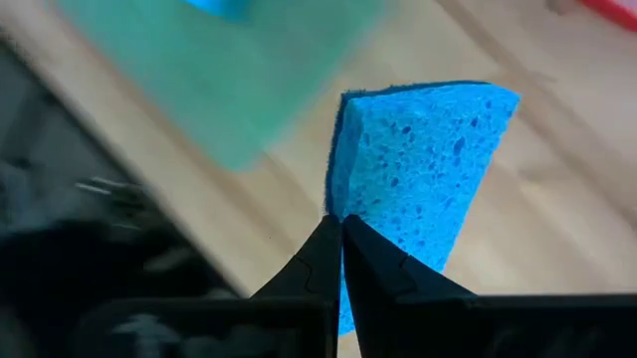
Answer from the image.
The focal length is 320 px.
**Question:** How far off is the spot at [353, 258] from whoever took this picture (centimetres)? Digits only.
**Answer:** 8.5

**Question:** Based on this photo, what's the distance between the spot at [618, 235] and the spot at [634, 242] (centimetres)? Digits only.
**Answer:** 1.0

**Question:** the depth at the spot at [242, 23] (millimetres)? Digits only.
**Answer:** 274

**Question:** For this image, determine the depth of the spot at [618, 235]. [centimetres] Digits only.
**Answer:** 22.7

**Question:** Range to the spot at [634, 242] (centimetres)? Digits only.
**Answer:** 22.5

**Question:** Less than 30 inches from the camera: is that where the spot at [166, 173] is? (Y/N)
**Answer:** Y

